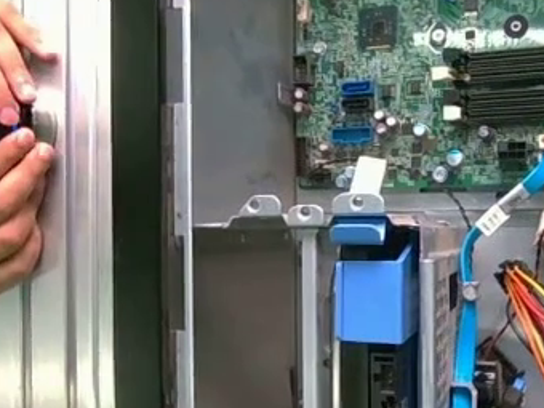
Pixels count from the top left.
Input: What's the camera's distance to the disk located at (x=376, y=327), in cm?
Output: Approx. 20.1 cm.
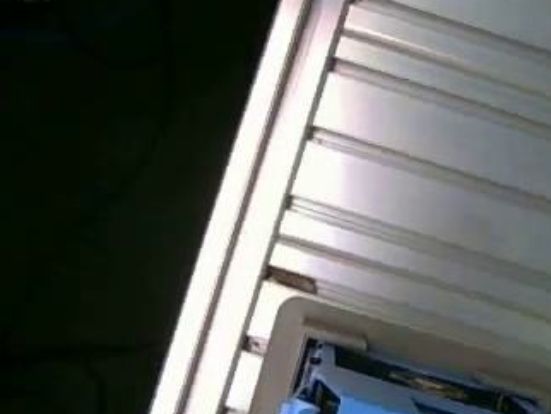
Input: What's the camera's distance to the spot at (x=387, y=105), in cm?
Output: Approx. 37.1 cm.
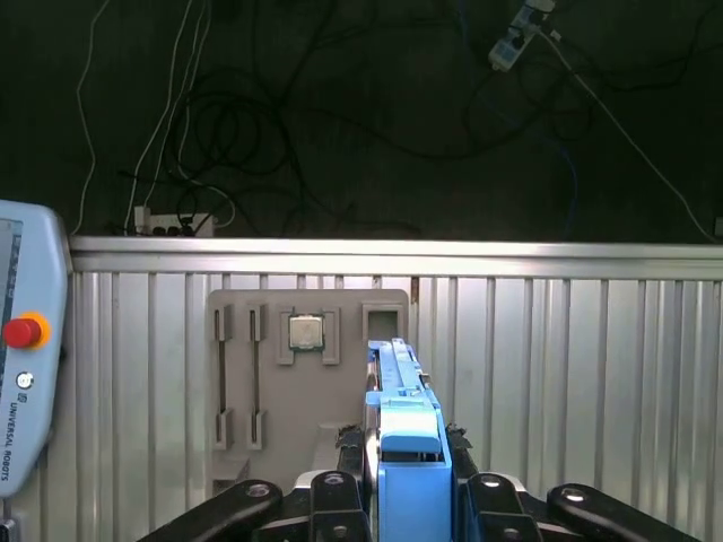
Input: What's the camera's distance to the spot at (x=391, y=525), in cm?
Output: Approx. 12.4 cm.
